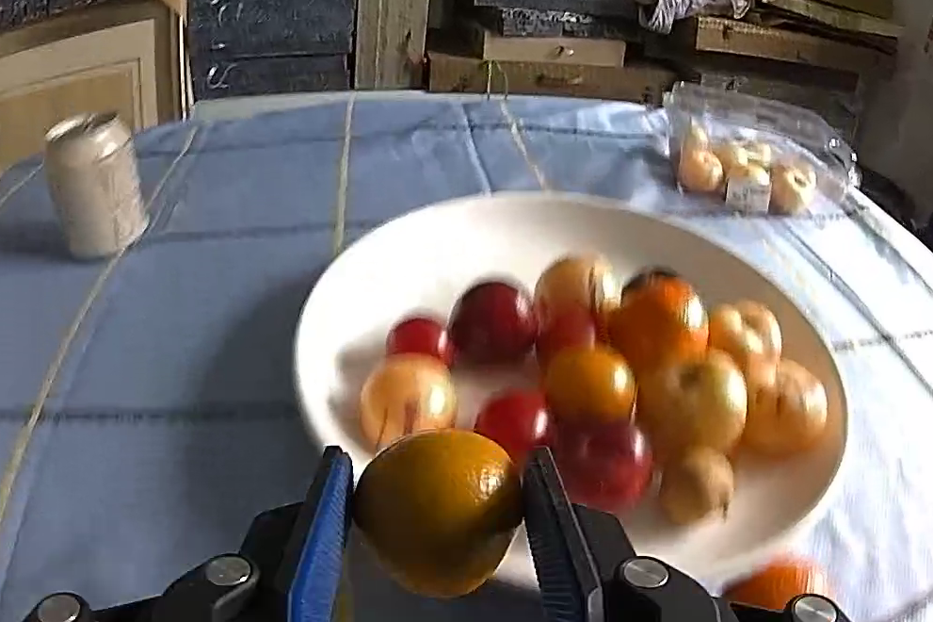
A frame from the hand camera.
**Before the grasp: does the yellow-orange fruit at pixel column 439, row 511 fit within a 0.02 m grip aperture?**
No

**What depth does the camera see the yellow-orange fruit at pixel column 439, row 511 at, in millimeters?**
That's 107 mm.

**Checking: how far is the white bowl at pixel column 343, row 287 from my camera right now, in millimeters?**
It's about 275 mm away.

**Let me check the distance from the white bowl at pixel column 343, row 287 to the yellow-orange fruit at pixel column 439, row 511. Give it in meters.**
It's about 0.181 m.

